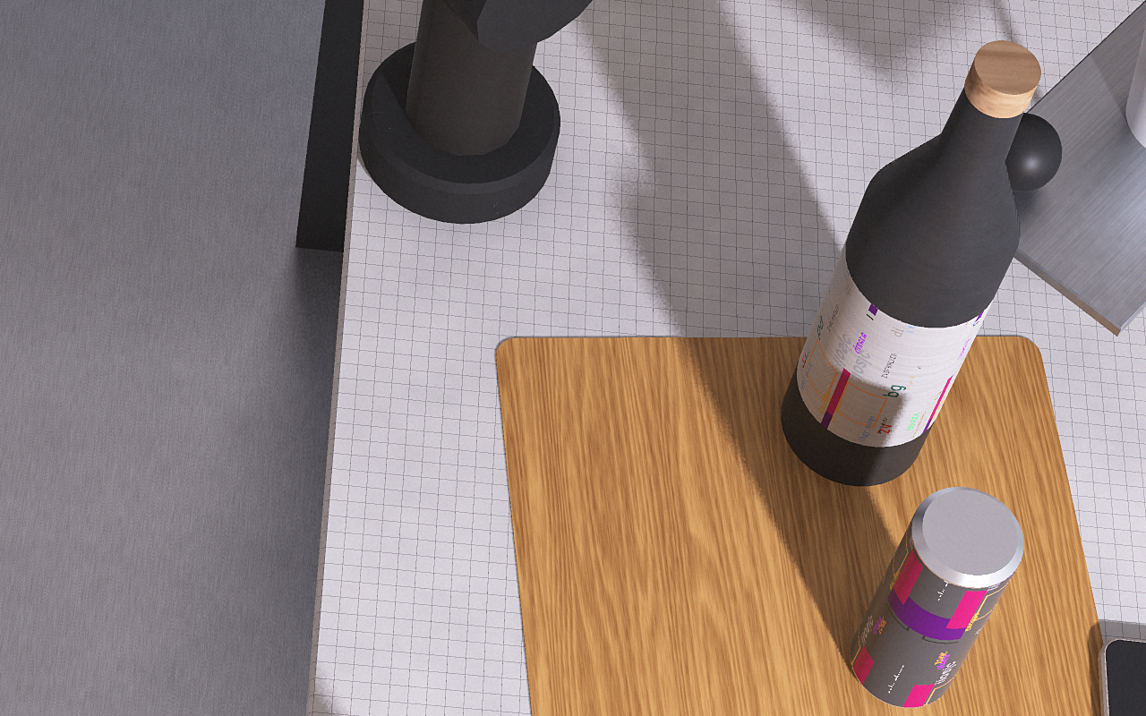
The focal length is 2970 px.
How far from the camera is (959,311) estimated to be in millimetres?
1394

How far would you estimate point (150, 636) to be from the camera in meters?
2.45

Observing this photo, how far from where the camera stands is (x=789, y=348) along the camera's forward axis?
61.68 inches

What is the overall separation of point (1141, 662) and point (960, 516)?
178 millimetres

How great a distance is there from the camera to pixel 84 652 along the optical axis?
2.43m

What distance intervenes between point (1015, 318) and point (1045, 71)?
17.6cm

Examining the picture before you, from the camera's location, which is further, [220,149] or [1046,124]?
[220,149]

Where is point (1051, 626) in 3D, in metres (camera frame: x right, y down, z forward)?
(0.242, 0.136, 1.499)

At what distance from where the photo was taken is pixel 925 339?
4.626 feet

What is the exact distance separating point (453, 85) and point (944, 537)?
1.166 ft

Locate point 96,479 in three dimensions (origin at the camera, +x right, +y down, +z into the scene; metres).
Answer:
(-0.405, 0.103, 2.523)

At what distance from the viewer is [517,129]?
61.98 inches

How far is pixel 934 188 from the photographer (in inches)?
53.11

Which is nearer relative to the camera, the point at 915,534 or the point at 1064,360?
the point at 915,534

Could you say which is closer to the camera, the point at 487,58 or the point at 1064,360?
the point at 487,58

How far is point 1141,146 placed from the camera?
1525 millimetres

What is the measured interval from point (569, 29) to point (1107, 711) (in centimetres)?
48.7
